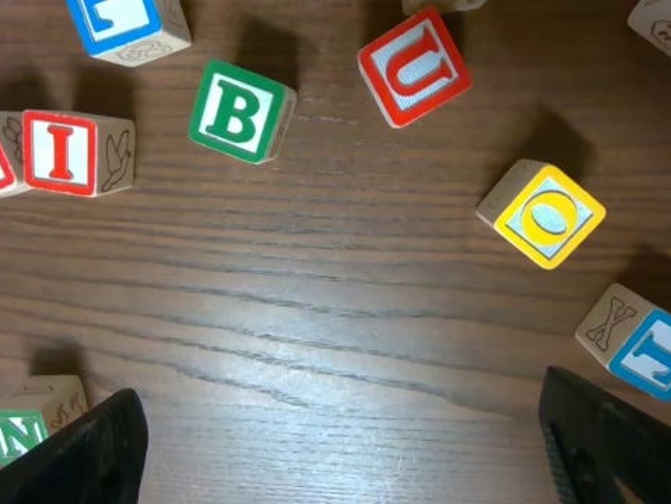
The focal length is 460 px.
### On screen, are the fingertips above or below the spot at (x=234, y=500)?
Above.

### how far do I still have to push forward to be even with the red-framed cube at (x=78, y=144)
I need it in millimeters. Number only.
99

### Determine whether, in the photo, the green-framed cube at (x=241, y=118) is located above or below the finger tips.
Above.

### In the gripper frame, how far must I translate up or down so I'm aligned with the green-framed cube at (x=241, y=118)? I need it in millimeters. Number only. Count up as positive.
46

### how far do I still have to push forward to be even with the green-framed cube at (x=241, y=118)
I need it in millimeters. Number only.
96

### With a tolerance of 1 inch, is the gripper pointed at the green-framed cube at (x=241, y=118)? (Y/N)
N.

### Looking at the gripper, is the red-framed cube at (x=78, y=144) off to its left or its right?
left

